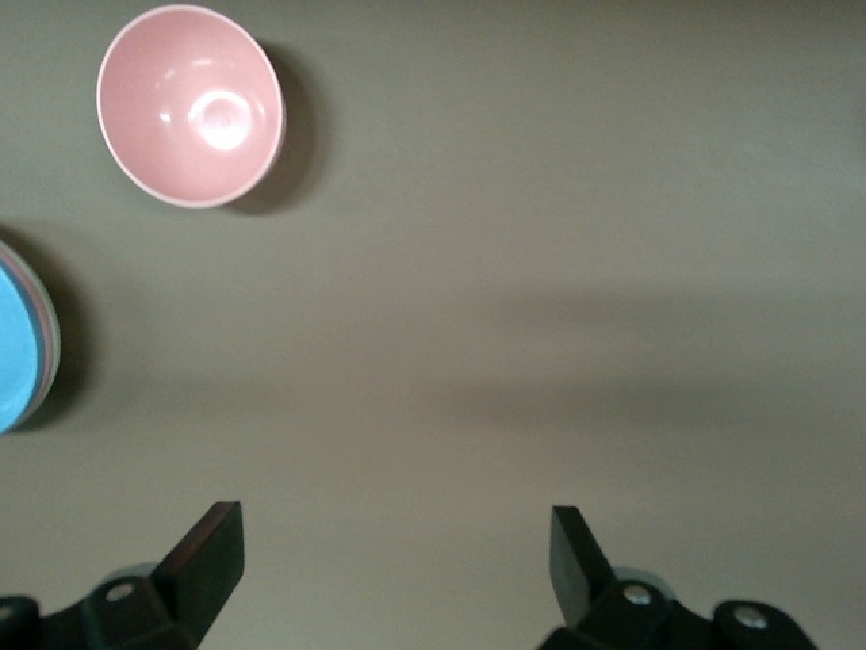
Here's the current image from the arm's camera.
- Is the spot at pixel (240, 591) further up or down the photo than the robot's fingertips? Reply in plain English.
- In the photo, the spot at pixel (240, 591) appears further down.
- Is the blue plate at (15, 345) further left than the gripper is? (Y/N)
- Y
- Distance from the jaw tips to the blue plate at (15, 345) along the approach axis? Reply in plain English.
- The approach depth from the fingertips to the blue plate at (15, 345) is about 28.6 cm.
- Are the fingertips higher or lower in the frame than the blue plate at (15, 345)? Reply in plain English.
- In the frame, the fingertips appear lower than the blue plate at (15, 345).
